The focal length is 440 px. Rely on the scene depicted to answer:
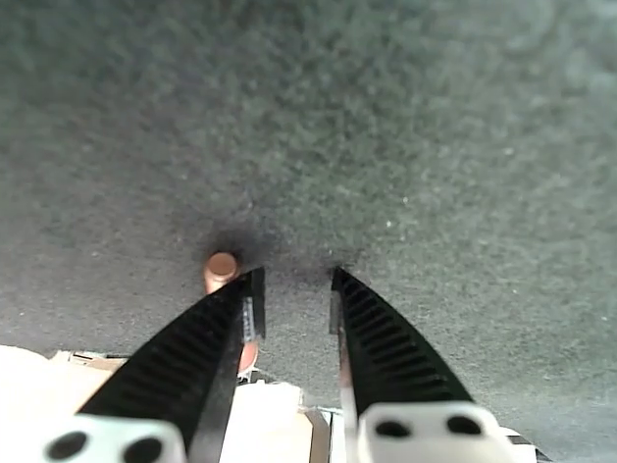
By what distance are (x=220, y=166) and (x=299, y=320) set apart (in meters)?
0.089

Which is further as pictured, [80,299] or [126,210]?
[80,299]

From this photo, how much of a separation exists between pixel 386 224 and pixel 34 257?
131mm

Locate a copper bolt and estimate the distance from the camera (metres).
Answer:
(221, 268), 0.127 metres

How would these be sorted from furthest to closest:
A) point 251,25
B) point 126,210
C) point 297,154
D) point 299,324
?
point 299,324
point 126,210
point 297,154
point 251,25

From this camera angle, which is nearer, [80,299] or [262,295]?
[262,295]

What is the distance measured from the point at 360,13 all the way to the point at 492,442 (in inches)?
2.62

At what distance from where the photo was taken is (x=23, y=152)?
0.104 meters

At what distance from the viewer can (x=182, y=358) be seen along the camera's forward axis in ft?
0.315

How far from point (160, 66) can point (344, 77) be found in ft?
0.102

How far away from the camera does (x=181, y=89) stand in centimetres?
7.9

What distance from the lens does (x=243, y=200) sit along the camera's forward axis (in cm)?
10.6

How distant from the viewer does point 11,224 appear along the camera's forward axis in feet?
0.459

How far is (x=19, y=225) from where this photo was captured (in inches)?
5.50

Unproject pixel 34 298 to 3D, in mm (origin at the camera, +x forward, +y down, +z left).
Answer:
(205, 31, 127)

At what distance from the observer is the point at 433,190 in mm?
92

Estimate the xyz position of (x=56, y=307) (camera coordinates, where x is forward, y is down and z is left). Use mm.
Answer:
(213, 36, 121)

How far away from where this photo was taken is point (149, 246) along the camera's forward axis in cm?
13.6
